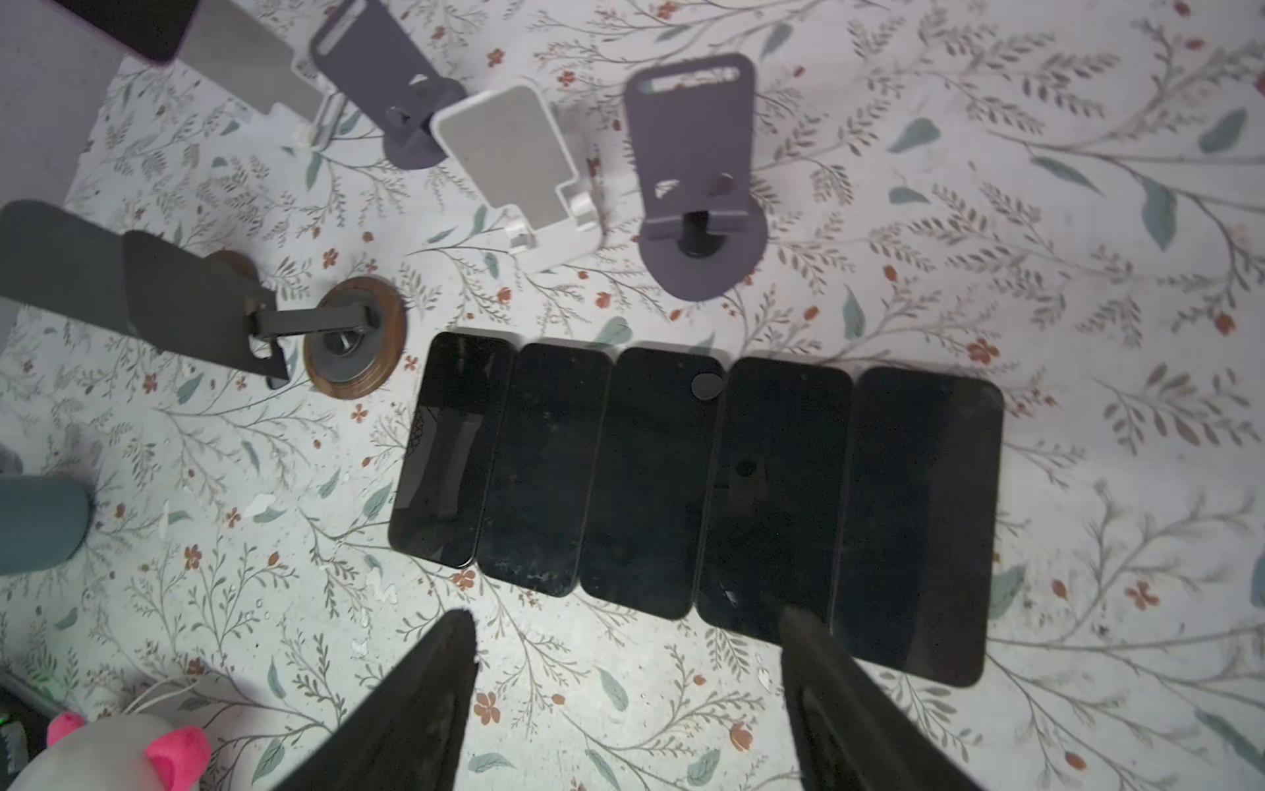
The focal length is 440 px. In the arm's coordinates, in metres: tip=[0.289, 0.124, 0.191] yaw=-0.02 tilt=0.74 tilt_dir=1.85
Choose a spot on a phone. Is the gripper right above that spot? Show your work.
Phone: at (916, 542)
Spot straight below the gripper: (702, 548)
Error right in the picture ≈ 0.112 m
Error up in the picture ≈ 0.005 m
Picture right, in the arm's axes = (cos(yaw), sin(yaw)) = (cos(-0.02), sin(-0.02)) = (1.000, -0.020)
Picture up, in the arm's axes = (-sin(yaw), cos(yaw)) = (0.020, 1.000)
Move = error right × picture right + error up × picture up = 0.112 × (1.000, -0.020) + 0.005 × (0.020, 1.000) = (0.112, 0.003) m
Target = tip + move = (0.289, 0.124) + (0.112, 0.003) = (0.401, 0.127) m
Distance to move = √(0.112² + 0.003²) = 0.112 m
Lined up (within 0.02 m)? 0.112 ≥ 0.02, so no
